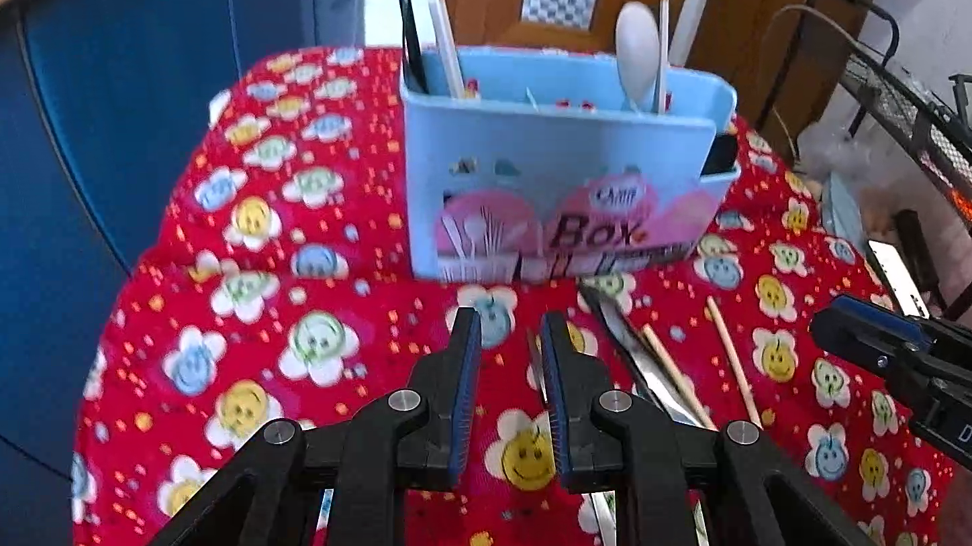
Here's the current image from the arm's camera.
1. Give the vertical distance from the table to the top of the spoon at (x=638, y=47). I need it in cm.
Its top is 13.3 centimetres up.
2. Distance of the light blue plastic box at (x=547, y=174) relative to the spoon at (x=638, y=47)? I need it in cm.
I get 9.5 centimetres.
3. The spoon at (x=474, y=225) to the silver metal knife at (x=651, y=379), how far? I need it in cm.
About 11.5 centimetres, straight-line.
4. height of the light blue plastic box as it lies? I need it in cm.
It stands 10.3 centimetres high.
